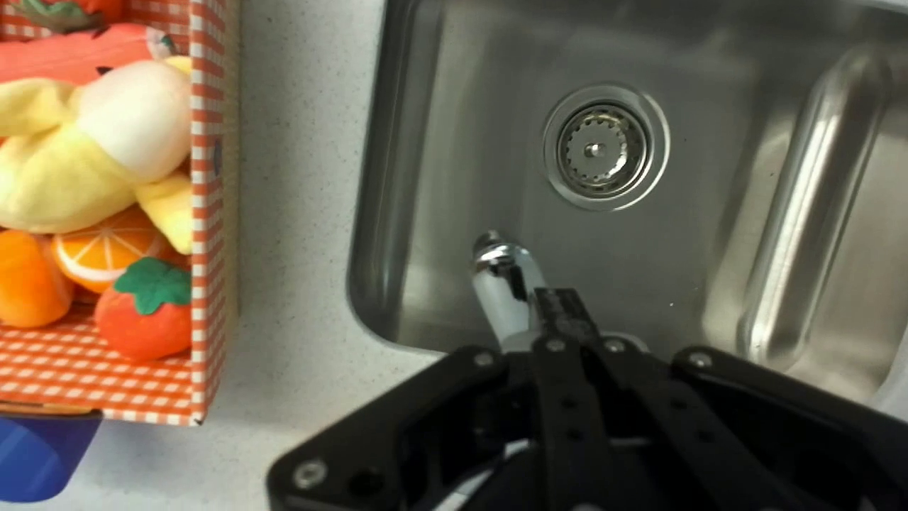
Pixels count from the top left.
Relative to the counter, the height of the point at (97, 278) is 5.9 cm.
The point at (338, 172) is 0.0 cm above the counter.
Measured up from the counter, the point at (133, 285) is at 7.7 cm.
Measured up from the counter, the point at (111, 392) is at 9.0 cm.
